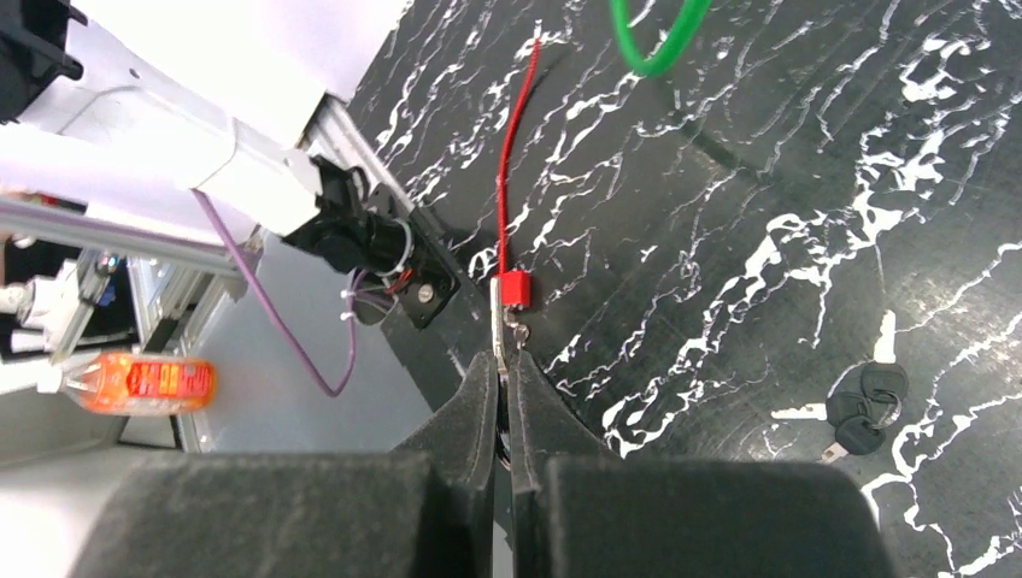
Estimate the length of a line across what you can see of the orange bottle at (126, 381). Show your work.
Actual size ≈ 8.7 cm
Opposite edges: (126, 353), (126, 414)
Size in the image = 414 − 353 = 61 px
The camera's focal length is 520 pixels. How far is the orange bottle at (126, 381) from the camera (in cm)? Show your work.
Distance = focal length × actual size / size in the image = 520 × 8.7 / 61 = 74.2 cm
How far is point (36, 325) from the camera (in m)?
1.17
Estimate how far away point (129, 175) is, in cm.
67.3
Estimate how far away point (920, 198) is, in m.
0.31
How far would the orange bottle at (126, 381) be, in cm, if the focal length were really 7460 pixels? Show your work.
Distance = focal length × actual size / size in the image = 7460 × 8.7 / 61 = 1064.0 cm
